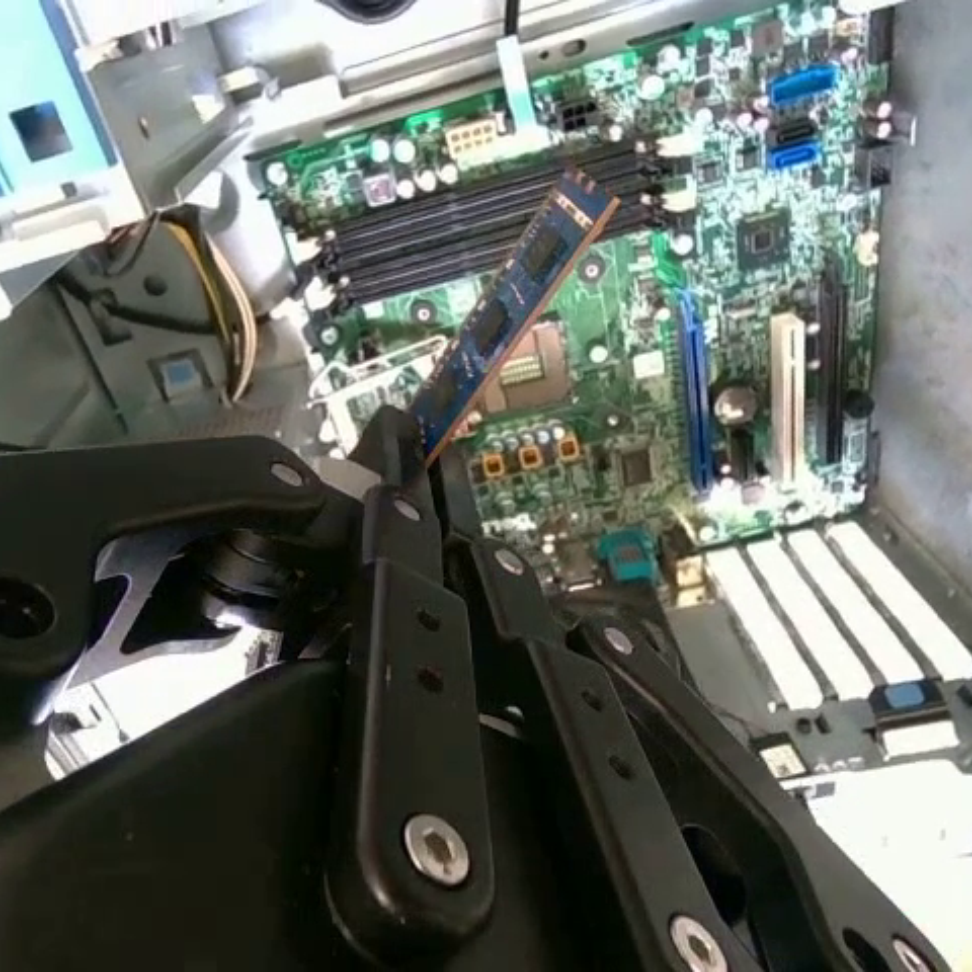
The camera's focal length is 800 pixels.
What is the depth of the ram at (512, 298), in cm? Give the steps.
True size ≈ 5.3 cm
Opposite edges: (421, 423), (596, 185)
Size in pixels = √((596 - 421)² + (423 - 185)²) = 295 px
Depth = focal length × true size / size in pixels = 800 × 5.3 / 295 = 14.4 cm
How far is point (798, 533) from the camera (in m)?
0.42
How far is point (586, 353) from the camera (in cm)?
36.6
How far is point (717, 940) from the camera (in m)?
0.07
